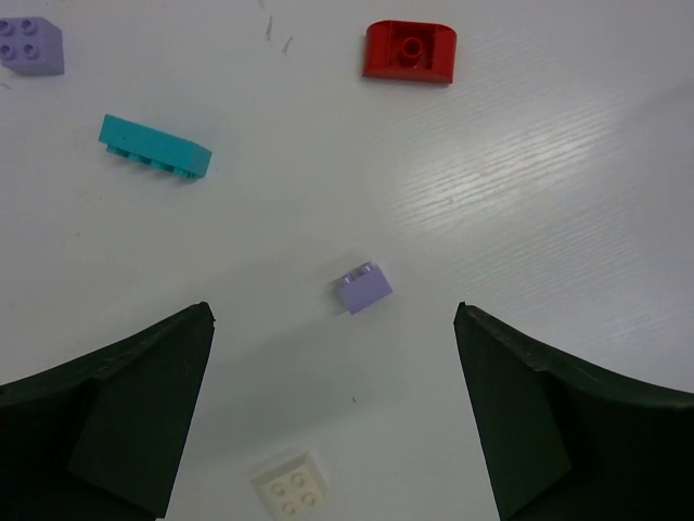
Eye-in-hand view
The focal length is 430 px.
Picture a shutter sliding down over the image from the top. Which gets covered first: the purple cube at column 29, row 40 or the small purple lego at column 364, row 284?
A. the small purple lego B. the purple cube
B
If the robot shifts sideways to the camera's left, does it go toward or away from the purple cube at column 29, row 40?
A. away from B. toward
B
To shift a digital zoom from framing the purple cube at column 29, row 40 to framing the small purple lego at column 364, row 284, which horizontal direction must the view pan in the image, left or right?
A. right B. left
A
